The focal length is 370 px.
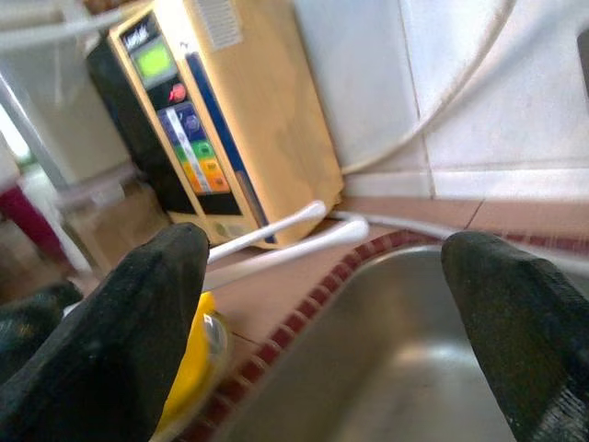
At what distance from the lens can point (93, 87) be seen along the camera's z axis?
18.83 inches

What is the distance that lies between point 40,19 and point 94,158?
16.6 centimetres

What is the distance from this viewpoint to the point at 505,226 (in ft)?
1.15

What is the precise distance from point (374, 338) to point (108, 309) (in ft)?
1.26

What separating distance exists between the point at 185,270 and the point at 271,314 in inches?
11.25

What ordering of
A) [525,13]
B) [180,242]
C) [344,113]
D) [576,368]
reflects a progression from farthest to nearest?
[344,113], [525,13], [180,242], [576,368]

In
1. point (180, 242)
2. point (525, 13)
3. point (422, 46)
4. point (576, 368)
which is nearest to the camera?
point (576, 368)

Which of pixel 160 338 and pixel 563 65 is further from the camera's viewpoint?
pixel 563 65

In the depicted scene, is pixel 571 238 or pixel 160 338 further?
pixel 571 238

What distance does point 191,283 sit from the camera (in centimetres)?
8.8

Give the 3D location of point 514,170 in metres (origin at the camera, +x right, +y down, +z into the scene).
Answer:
(0.227, -0.045, 0.371)

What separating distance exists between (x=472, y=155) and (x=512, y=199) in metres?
0.06

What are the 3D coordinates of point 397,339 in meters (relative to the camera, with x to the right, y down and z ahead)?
(0.120, 0.142, 0.419)

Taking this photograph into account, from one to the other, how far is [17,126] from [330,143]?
1.308ft

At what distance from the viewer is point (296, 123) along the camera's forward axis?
412mm

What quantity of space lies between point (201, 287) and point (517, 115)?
36.3 centimetres

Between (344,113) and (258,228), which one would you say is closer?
(258,228)

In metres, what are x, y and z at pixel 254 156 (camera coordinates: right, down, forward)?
(-0.039, -0.060, 0.369)

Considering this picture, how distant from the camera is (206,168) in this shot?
0.41 meters

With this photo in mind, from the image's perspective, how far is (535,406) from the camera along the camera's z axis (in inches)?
2.58

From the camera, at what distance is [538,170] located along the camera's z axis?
357 millimetres

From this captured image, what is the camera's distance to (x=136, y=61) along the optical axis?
0.39 m

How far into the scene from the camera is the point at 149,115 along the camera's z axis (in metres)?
0.42
